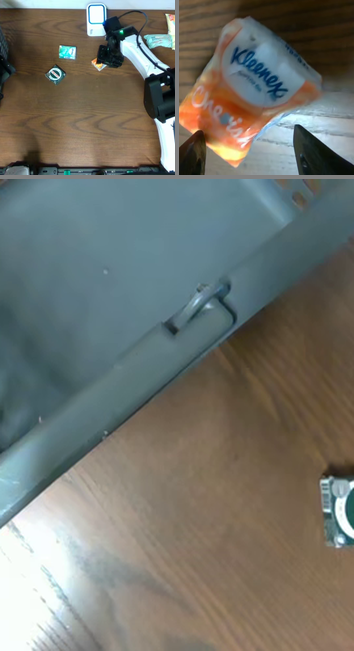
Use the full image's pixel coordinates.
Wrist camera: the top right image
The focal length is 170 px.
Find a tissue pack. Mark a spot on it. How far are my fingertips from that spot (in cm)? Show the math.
Where the fingertips would meet: at (244, 142), depth ≈ 9.5 cm
Tissue pack: at (246, 92), depth ≈ 8.0 cm
Forward = object depth − fingertip depth = 8.0 − 9.5 = -1.5 cm
Right of the fingertips ≈ 0.1 cm
Down from the fingertips ≈ -2.9 cm
Distance = √(forward² + right² + down²) = √((-1.5)² + 0.1² + (-2.9)²) = 3.3 cm
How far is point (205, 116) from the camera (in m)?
0.090
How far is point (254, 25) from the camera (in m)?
0.075
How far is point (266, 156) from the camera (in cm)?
13.3
